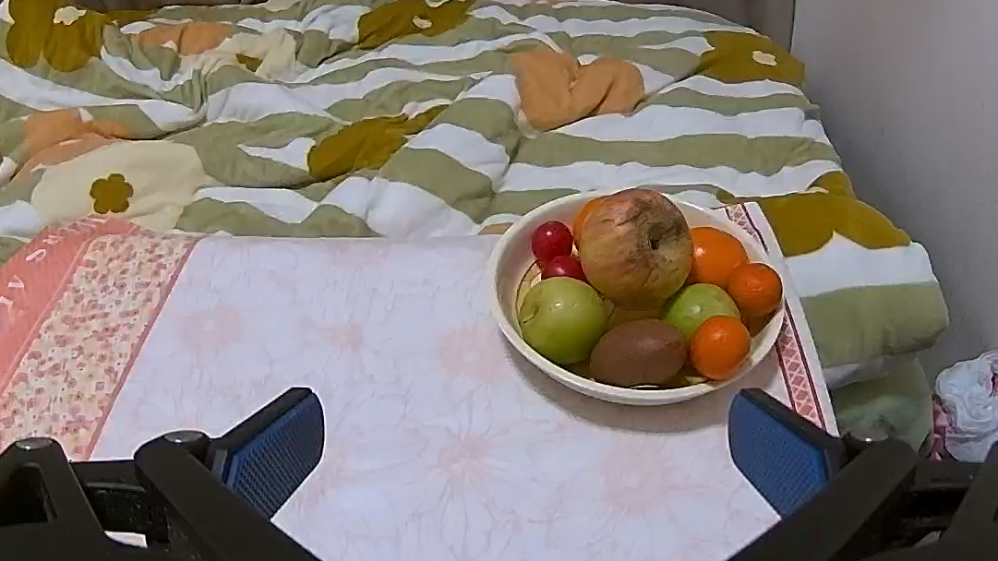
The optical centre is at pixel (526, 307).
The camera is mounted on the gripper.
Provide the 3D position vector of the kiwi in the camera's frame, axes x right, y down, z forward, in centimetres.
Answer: (6.8, 6.3, 38.1)
